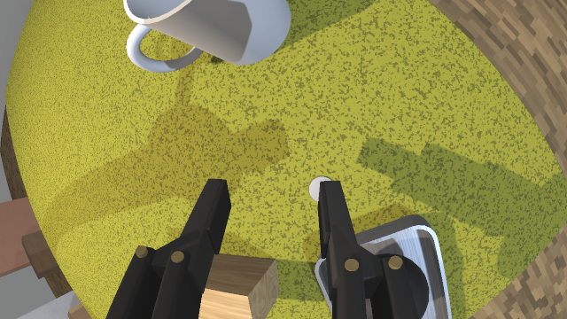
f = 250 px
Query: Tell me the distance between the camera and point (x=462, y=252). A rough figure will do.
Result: 17 cm
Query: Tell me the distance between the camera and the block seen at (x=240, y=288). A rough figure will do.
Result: 17 cm
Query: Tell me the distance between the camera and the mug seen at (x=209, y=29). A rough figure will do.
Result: 13 cm
